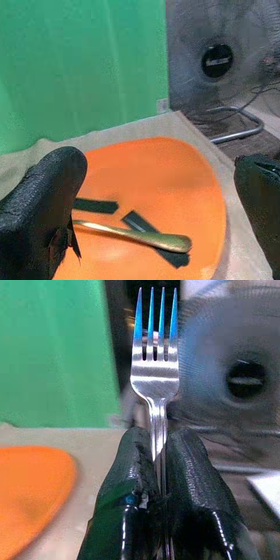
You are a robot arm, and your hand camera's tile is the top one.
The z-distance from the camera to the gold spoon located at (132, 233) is 226 mm.
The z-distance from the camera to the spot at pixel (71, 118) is 380 mm.
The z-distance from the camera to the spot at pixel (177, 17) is 626 mm.
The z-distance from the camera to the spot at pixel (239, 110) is 880 mm.
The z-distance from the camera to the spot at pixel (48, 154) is 84 mm.
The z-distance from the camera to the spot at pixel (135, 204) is 257 mm.
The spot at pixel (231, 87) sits 763 mm from the camera.
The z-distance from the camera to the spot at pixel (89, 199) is 269 mm.
